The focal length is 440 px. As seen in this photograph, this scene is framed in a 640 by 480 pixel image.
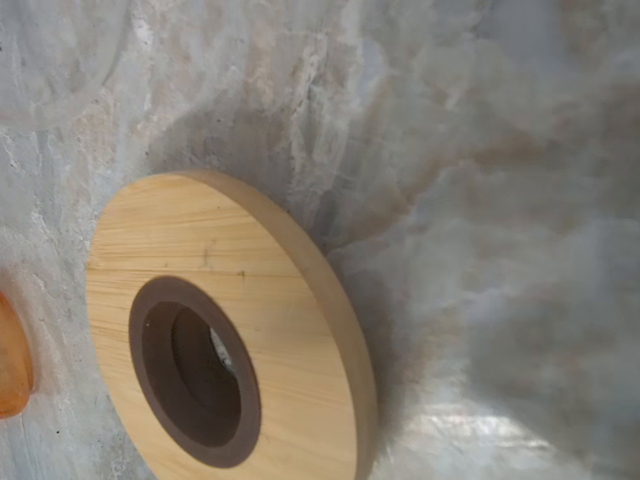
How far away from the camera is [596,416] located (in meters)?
0.100

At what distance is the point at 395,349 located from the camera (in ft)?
0.400

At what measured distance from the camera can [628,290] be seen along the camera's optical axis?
0.093m

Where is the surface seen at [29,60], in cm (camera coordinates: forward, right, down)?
(19.4, -13.8, -8.0)

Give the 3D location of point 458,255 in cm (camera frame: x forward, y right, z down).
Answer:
(10.8, 3.1, 0.4)

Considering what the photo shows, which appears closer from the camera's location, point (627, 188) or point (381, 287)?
point (627, 188)

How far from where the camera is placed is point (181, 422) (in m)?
0.145

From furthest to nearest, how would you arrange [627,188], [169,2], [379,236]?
1. [169,2]
2. [379,236]
3. [627,188]

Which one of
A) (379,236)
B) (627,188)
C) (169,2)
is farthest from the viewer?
(169,2)

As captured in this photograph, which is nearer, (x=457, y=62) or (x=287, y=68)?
(x=457, y=62)

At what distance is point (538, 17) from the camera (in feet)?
0.302

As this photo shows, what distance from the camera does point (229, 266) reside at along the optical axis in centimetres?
11.3

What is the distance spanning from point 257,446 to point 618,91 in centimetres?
11.2

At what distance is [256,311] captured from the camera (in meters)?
0.111

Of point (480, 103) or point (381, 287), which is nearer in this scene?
point (480, 103)

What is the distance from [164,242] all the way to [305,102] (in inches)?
2.17

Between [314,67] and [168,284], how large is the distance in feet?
0.235

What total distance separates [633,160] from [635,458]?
2.21 inches

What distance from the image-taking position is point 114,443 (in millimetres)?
231

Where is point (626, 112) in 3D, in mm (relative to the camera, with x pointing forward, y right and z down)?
(88, 52, -20)

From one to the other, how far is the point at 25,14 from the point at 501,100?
0.672 feet

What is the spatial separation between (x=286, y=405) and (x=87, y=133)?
0.143m

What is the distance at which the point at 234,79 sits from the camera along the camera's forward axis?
0.434 ft
